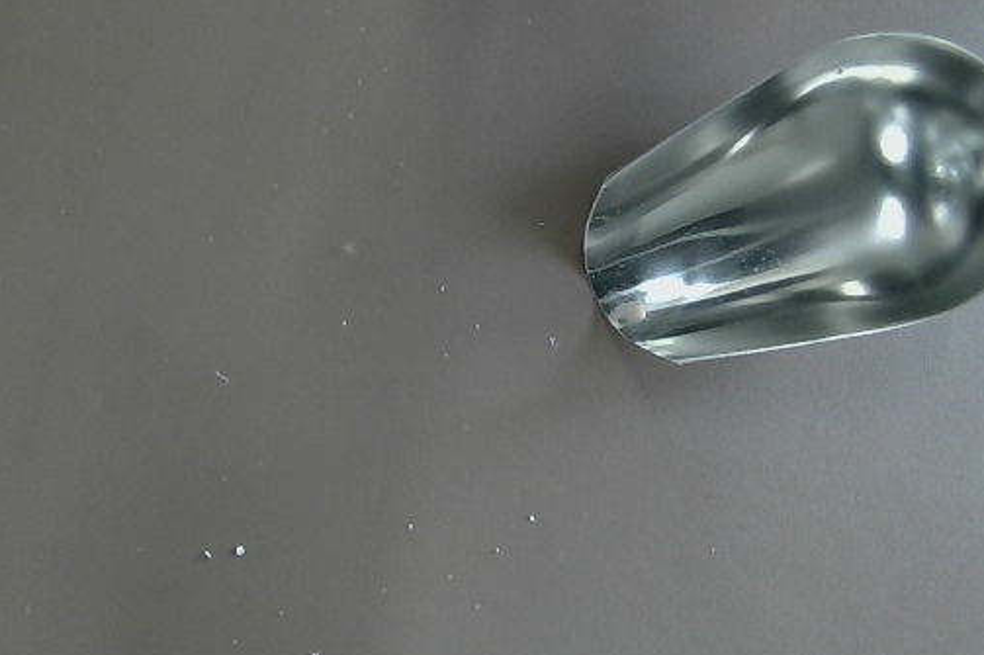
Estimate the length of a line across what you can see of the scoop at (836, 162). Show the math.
Actual size ≈ 9.7 cm
Edges: (817, 51), (866, 332)
Size in pixels = √((866 − 817)² + (332 − 51)²) = 285 px
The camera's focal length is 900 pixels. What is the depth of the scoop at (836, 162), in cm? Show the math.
Depth = focal length × actual size ÷ size in pixels = 900 × 9.7 ÷ 285 = 30.6 cm
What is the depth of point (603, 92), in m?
0.34
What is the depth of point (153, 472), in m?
0.32
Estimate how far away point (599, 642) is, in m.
0.32
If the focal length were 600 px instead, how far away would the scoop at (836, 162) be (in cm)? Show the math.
Depth = focal length × actual size ÷ size in pixels = 600 × 9.7 ÷ 285 = 20.4 cm
